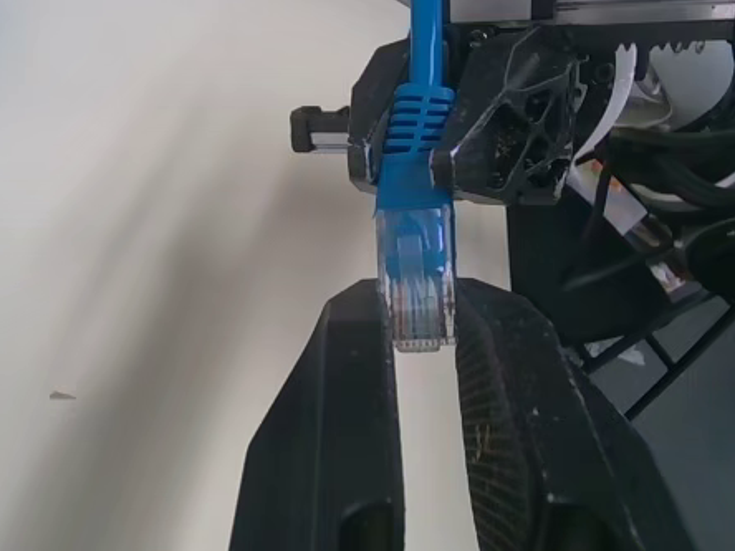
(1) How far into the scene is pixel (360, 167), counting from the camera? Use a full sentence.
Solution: Pixel (360, 167) appears at a camera distance of 11.6 centimeters.
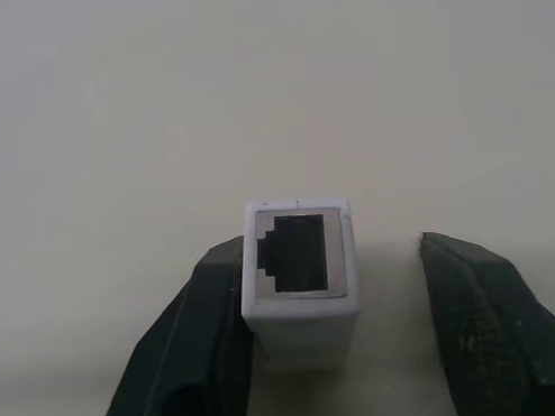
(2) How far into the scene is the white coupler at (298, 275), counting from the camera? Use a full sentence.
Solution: The white coupler at (298, 275) appears at a camera distance of 7.4 centimeters.
